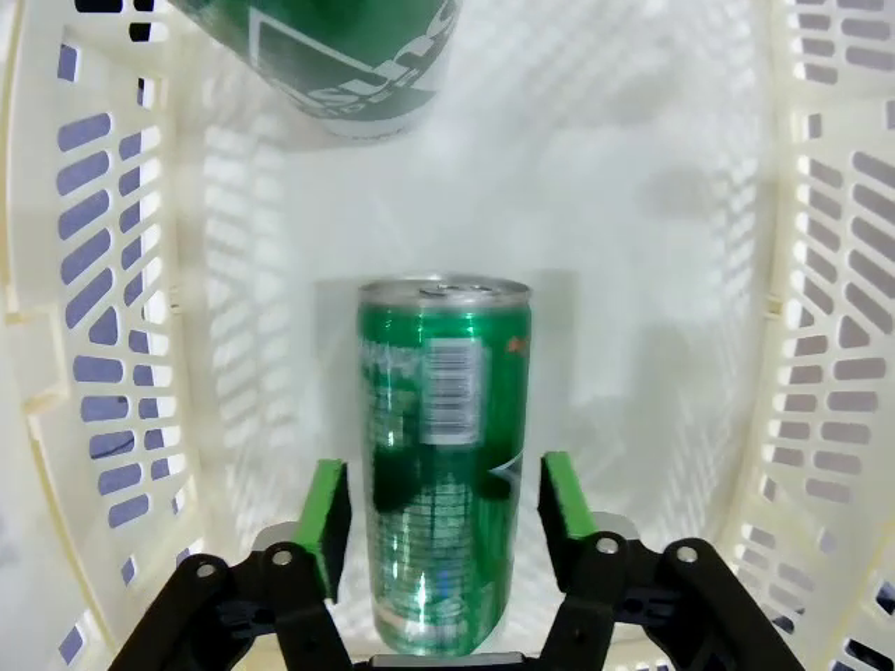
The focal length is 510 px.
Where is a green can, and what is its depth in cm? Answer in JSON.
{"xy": [444, 448], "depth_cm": 12.7}
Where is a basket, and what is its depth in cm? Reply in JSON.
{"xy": [818, 280], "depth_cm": 15.1}
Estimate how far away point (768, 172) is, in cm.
16.8
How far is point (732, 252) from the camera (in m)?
0.18
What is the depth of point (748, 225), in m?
0.17
